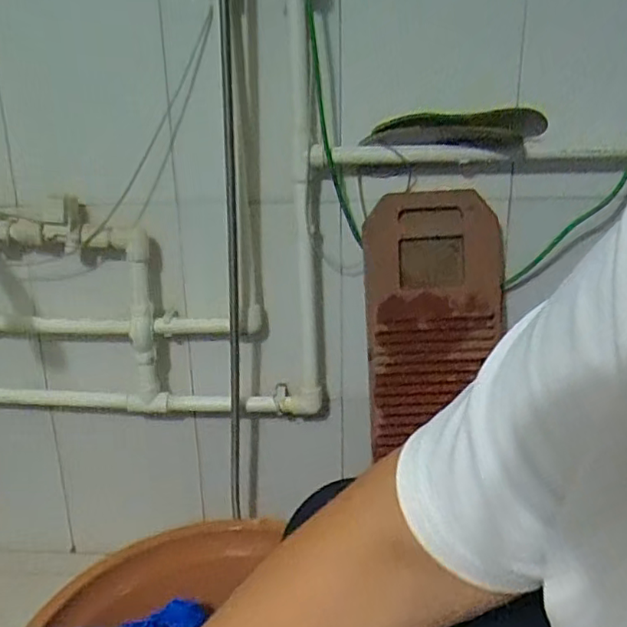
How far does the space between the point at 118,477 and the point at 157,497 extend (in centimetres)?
9.8

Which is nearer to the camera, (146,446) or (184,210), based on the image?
(184,210)

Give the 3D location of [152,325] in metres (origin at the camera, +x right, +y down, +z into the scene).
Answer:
(-0.250, 0.018, 0.954)

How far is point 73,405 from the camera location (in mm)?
1019

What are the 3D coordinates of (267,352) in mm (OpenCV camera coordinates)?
(-76, 65, 1017)

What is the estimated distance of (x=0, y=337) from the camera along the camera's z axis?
3.350 feet

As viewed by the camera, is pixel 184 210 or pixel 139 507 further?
pixel 139 507

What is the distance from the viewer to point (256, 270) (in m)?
0.947

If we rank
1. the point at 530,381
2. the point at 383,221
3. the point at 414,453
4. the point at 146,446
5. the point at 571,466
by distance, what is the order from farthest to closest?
1. the point at 146,446
2. the point at 383,221
3. the point at 414,453
4. the point at 530,381
5. the point at 571,466

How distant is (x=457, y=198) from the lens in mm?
891

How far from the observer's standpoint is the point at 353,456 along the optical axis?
3.538 ft

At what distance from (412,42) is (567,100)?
0.381 m

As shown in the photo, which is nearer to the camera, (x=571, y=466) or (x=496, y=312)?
(x=571, y=466)

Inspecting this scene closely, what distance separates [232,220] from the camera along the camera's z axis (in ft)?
2.908

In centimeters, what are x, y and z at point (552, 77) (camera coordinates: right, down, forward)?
(31.5, -31.2, 81.1)

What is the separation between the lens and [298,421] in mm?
1014

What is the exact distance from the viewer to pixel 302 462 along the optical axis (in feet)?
3.453

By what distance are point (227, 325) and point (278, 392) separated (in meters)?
0.139

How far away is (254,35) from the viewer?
86.7 centimetres

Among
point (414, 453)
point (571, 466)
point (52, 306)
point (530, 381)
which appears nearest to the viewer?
point (571, 466)

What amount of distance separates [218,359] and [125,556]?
1.076ft

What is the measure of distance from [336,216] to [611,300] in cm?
70.6

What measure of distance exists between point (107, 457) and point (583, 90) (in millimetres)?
1035
